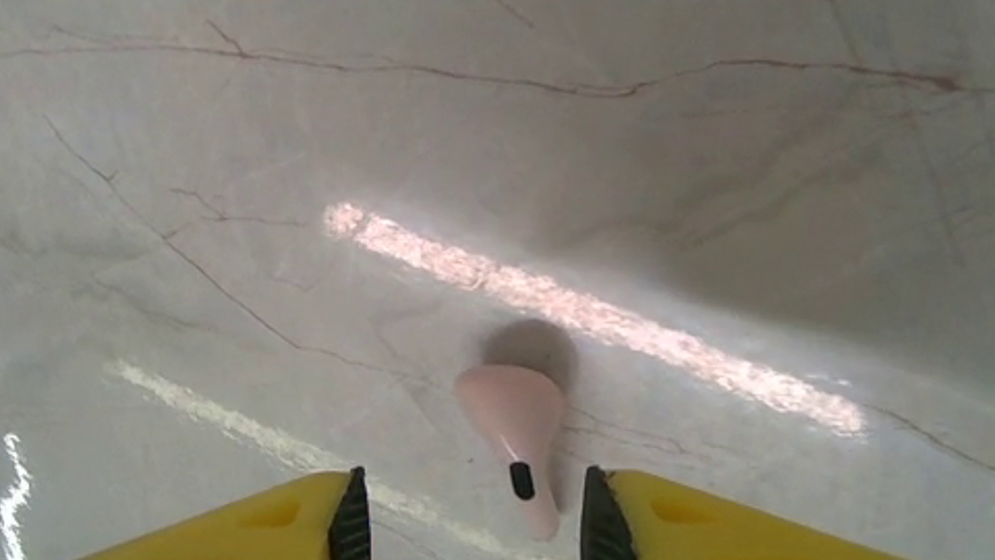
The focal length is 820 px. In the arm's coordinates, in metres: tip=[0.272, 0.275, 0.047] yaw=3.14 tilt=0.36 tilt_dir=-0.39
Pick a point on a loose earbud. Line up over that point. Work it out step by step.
Loose earbud: pixel (510, 413)
Spot straight below the gripper: (541, 380)
Gap right in the image ≈ -0.004 m
Gap up in the image ≈ -0.004 m
Image right, in the arm's axes = (cos(yaw), sin(yaw)) = (cos(3.14), sin(3.14)) = (-1.000, 0.002)
Image up, in the arm's axes = (-sin(yaw), cos(yaw)) = (-0.002, -1.000)
Move = gap right × image right + gap up × image up = -0.004 × (-1.000, 0.002) + (-0.004) × (-0.002, -1.000) = (0.004, 0.004) m
Target = tip + move = (0.272, 0.275) + (0.004, 0.004) = (0.276, 0.279) m
Distance to move = √(0.004² + 0.004²) = 0.006 m
Lined up before the move (within 0.02 m)? 0.006 < 0.02, so yes
